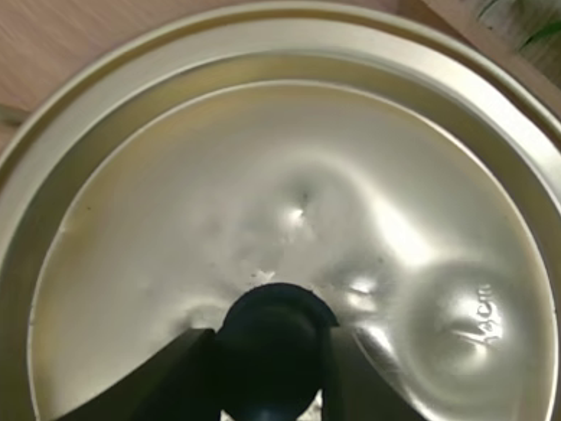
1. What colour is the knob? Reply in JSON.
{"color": "black"}
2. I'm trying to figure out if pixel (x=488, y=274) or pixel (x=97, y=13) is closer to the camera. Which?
Pixel (x=488, y=274).
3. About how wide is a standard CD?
About 12 cm
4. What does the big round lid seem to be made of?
Shiny metal
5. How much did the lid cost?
Can't tell from the photo
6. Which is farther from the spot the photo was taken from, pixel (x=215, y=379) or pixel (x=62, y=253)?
Pixel (x=62, y=253).
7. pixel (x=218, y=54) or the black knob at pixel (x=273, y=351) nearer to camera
The black knob at pixel (x=273, y=351).
